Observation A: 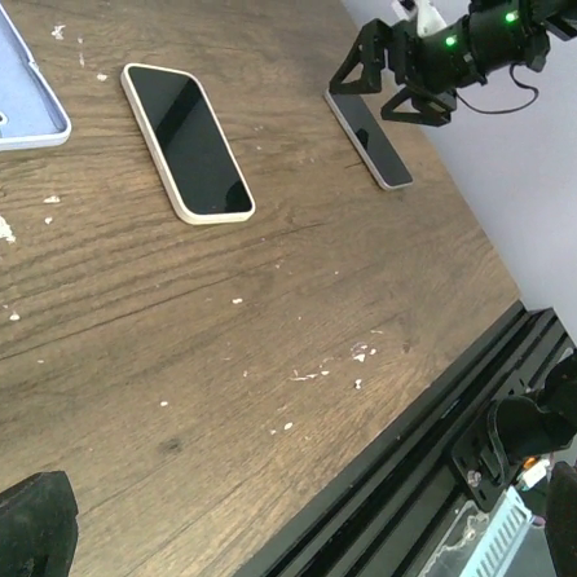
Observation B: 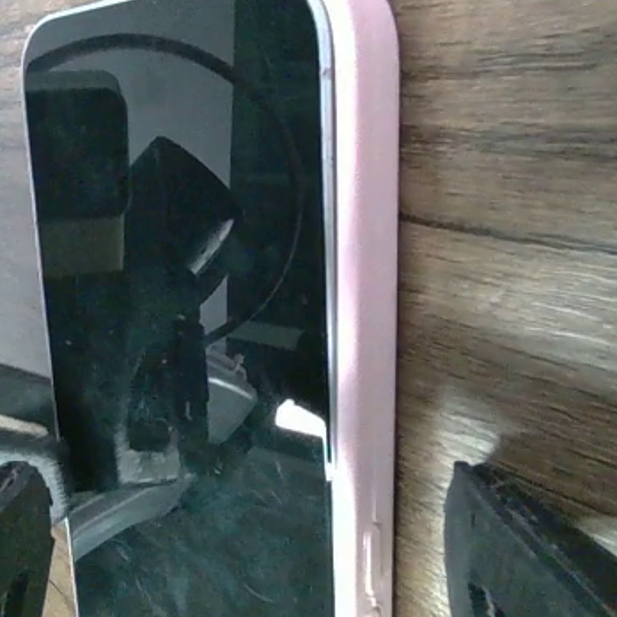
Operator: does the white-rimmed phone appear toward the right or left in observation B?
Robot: left
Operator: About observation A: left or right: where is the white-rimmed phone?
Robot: left
